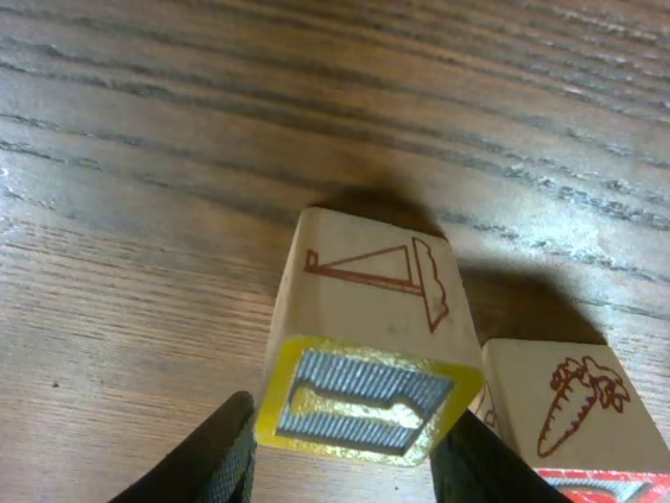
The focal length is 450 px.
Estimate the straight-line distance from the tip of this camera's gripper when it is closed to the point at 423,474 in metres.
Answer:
0.07

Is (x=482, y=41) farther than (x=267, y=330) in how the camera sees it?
No

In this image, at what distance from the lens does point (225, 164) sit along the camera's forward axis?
0.08 m

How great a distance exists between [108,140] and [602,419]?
105mm

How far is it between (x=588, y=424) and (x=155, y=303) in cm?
9.2

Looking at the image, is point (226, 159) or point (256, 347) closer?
point (226, 159)

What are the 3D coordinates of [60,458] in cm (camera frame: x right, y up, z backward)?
(-8.6, -6.5, -14.2)

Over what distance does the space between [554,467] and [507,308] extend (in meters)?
0.03

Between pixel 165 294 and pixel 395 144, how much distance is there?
58 mm

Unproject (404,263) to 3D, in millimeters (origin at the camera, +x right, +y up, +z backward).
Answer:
(12, -2, -78)

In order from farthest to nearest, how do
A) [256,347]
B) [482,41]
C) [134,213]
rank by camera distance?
[256,347]
[134,213]
[482,41]

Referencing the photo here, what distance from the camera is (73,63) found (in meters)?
0.07

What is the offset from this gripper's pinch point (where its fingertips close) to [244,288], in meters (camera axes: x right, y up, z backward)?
(-0.020, 0.027, -0.001)

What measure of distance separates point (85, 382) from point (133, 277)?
4.3cm

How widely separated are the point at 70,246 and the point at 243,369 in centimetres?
4.8

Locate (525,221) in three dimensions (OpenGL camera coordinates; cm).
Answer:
(3.5, 0.6, -8.3)

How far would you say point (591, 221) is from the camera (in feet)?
0.27

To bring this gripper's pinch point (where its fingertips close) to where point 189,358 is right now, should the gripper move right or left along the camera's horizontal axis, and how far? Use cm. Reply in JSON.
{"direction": "left", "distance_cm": 3.7}

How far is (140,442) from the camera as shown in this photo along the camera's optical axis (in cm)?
13.4

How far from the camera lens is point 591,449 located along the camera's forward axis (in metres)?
0.08

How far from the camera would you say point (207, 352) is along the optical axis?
0.356ft

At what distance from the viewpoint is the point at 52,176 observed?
8.1 centimetres

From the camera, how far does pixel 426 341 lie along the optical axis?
0.219 ft

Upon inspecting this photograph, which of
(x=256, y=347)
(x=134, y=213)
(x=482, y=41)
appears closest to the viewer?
(x=482, y=41)

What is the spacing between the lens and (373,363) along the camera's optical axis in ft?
0.21

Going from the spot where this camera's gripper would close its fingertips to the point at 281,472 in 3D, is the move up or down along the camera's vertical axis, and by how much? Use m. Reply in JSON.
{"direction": "down", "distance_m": 0.036}

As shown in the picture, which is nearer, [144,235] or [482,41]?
[482,41]
